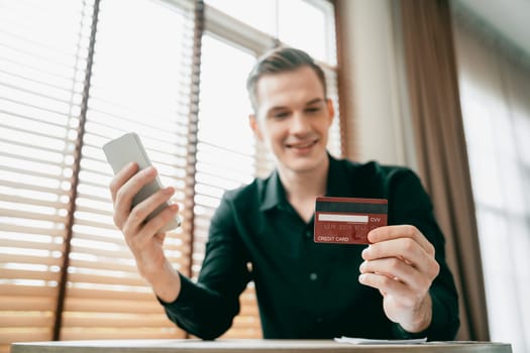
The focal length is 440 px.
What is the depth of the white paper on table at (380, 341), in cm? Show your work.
Endpoints: (334, 340), (427, 341)
Physical size ≈ 15.3 cm
Size in the image = sqrt((427 - 334)^2 + (341 - 340)^2) = 93 px
Distance from the camera = focal length * physical size / size in the image = 440 * 15.3 / 93 = 72.4 cm
